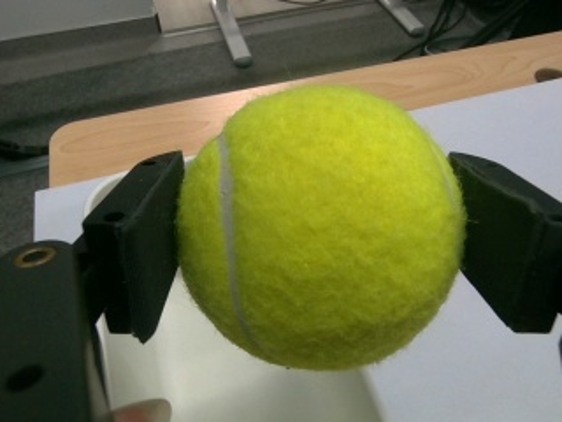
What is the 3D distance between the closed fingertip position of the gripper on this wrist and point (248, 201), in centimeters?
3.0

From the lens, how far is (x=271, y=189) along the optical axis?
79mm

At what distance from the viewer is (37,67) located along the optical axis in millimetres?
1472

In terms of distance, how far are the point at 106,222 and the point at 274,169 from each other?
1.37 inches

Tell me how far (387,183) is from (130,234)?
2.06 inches

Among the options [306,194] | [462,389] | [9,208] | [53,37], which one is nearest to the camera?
[306,194]

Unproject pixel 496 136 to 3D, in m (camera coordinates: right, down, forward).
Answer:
(0.204, -0.071, 0.354)

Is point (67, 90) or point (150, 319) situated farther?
point (67, 90)

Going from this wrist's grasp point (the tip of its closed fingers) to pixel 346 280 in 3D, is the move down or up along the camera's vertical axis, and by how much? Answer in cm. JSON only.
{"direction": "down", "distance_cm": 1.9}

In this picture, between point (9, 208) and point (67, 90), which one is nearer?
point (9, 208)

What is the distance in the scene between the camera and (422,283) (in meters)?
0.08

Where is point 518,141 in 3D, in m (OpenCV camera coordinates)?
(0.224, -0.065, 0.351)

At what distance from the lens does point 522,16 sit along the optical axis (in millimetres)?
1384

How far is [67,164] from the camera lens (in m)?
0.35

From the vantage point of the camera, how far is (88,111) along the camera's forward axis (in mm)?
1341

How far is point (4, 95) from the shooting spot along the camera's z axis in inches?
54.28

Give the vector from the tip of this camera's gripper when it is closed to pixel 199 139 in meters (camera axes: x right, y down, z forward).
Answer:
(-0.086, -0.064, 0.264)

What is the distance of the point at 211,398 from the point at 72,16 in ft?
5.62

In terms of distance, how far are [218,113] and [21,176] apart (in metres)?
1.05

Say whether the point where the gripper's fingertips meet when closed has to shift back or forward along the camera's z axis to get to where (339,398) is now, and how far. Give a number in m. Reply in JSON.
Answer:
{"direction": "forward", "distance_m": 0.084}

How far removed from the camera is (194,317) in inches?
9.71

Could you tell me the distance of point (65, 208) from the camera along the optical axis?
29.6 cm

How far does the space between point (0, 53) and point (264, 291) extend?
189.8 cm

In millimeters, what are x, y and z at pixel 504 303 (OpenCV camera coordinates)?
(51, 21, 84)

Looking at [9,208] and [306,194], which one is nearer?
[306,194]

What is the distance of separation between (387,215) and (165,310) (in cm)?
20.7

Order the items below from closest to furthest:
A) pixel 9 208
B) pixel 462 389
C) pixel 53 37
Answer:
pixel 462 389, pixel 9 208, pixel 53 37
